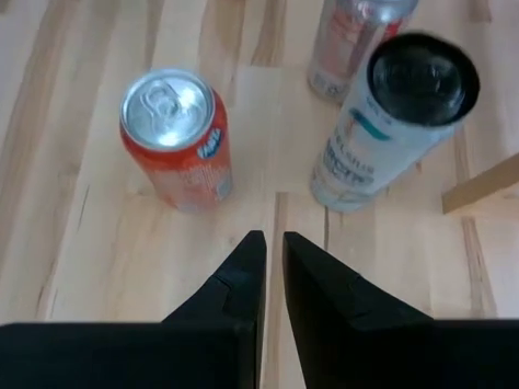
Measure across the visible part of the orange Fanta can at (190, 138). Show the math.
Physical span ≈ 6.0 cm
Endpoints: (123, 145), (227, 135)
Apparent span = sqrt((227 - 123)^2 + (145 - 135)^2) = 104 px
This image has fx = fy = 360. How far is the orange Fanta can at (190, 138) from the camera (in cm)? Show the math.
Depth = focal length * physical span / apparent span = 360 * 6.0 / 104 = 20.8 cm
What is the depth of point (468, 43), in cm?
36.4
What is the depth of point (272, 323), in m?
0.281
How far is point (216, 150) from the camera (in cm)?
21.5
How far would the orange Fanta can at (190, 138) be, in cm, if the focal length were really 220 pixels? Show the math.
Depth = focal length * physical span / apparent span = 220 * 6.0 / 104 = 12.7 cm
